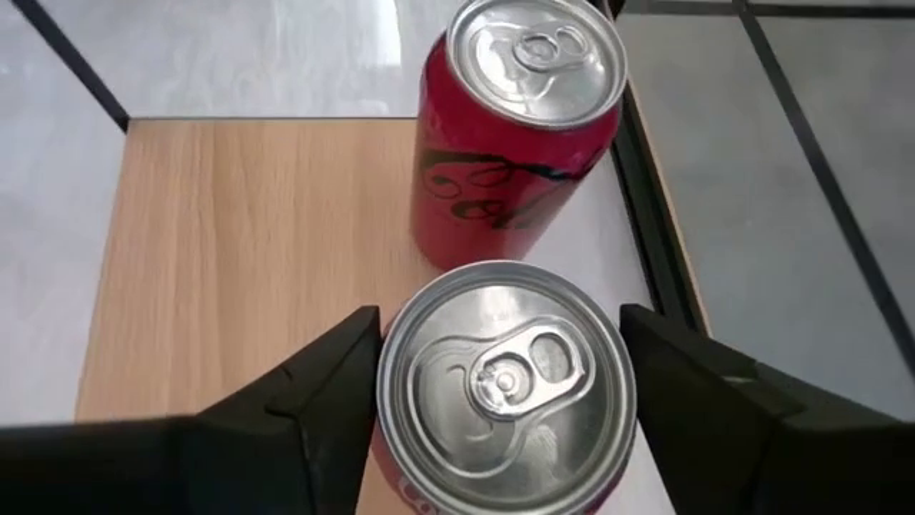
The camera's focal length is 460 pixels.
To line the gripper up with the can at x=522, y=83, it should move 0.3 inches right and 2.2 inches up.
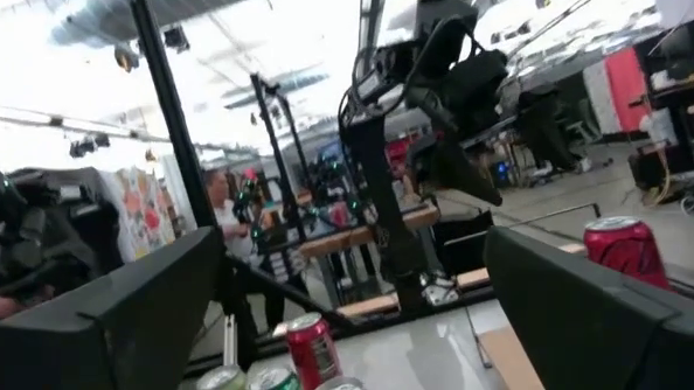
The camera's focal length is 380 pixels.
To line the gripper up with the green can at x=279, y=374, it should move 2.3 inches left and 11.5 inches down.
